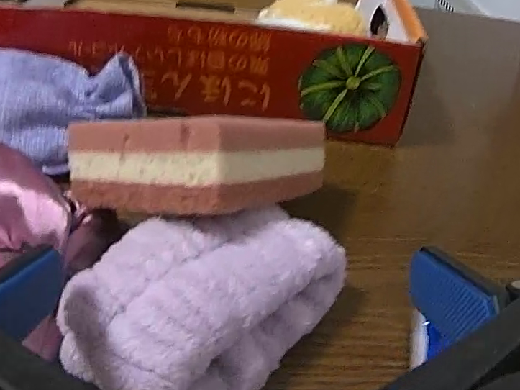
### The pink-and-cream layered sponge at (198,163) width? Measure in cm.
3.2 cm.

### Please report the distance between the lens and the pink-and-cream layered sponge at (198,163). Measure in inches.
6.8 in.

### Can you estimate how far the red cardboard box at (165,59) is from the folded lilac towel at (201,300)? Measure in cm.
18.2 cm.

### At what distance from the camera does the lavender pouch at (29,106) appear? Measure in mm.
266 mm.

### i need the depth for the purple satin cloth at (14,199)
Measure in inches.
7.1 in.

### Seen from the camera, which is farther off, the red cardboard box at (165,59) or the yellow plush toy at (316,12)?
The yellow plush toy.

